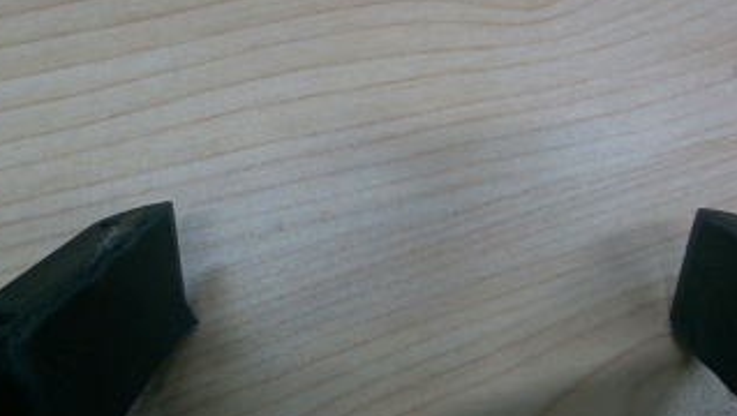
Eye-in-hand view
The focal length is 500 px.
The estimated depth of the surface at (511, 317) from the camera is 10 cm.
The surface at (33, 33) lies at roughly 13 cm from the camera.
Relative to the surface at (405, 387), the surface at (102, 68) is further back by 3 cm.
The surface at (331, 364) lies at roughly 9 cm from the camera.
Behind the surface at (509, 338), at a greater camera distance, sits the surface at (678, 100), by 2 cm.
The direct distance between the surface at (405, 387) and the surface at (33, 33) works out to 12 cm.
